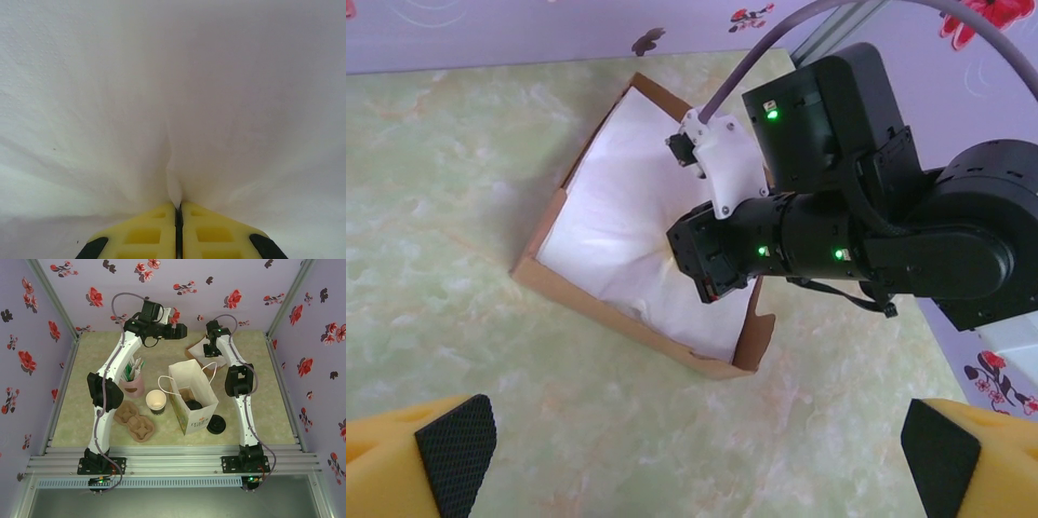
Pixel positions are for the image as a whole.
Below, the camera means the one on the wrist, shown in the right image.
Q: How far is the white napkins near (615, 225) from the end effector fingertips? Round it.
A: 28 cm
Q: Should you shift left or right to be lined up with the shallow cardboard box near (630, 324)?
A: left
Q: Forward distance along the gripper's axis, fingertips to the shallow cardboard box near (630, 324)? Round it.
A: 19 cm
